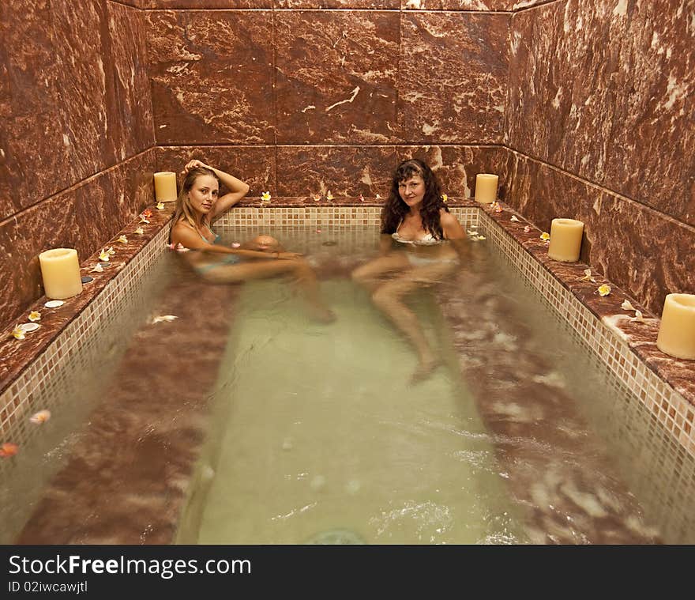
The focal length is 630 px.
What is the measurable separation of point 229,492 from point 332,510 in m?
0.28

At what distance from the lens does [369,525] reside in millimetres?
1548

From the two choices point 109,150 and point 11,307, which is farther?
point 109,150

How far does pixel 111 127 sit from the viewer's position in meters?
3.43

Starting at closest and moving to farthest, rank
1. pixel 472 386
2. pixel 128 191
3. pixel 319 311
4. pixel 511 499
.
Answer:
pixel 511 499 → pixel 472 386 → pixel 319 311 → pixel 128 191

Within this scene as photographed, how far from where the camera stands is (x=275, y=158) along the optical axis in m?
4.49

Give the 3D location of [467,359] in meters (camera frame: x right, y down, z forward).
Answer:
(0.46, 0.23, 2.41)

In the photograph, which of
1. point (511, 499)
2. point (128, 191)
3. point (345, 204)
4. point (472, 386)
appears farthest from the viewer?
point (345, 204)

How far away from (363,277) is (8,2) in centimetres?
195

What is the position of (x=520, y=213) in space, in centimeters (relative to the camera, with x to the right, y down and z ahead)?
(113, -57, 411)

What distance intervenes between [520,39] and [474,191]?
3.52 feet

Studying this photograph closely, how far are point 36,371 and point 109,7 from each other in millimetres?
2370

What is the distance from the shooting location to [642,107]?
2449 millimetres

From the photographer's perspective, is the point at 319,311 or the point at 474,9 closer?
the point at 319,311

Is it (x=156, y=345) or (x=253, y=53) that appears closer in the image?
(x=156, y=345)

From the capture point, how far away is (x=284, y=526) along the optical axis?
5.07 ft

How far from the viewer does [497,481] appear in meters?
1.69

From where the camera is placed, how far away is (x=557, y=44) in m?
3.43

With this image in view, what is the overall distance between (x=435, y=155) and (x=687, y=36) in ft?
8.01

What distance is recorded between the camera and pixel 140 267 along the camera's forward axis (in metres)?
3.24

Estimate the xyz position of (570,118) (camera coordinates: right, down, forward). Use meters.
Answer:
(1.14, -0.93, 3.21)

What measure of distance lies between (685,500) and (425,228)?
93.3 inches

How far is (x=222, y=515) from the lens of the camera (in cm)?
158
